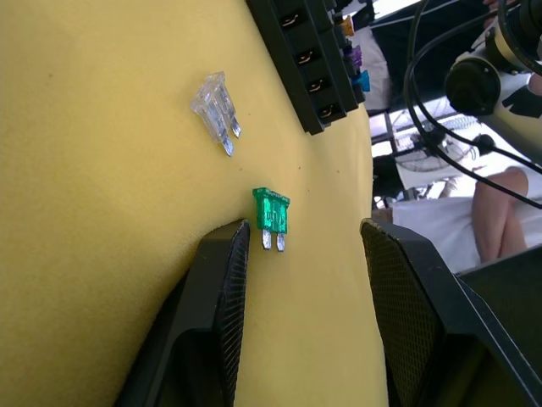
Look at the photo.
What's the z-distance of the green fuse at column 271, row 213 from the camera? I'd say 11.2 centimetres.
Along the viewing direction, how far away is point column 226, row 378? Approximately 6.5 centimetres.
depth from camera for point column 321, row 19 Roughly 15.5 centimetres from the viewpoint.
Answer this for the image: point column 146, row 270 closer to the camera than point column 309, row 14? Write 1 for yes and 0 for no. 1
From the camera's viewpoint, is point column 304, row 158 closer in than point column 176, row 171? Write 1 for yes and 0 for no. 0
